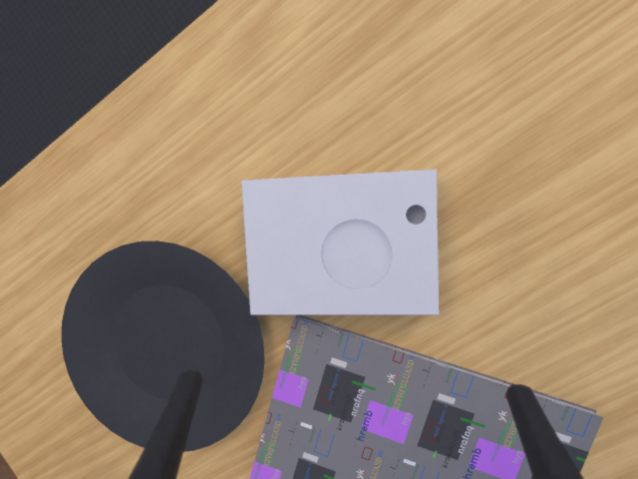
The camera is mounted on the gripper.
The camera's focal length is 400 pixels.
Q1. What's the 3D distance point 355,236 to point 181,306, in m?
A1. Approx. 0.164m.

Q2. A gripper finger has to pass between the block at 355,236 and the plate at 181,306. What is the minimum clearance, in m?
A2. Approx. 0.007m.

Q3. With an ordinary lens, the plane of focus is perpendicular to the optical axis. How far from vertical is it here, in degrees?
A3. Approx. 79°.

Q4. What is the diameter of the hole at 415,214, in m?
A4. Approx. 0.013m.

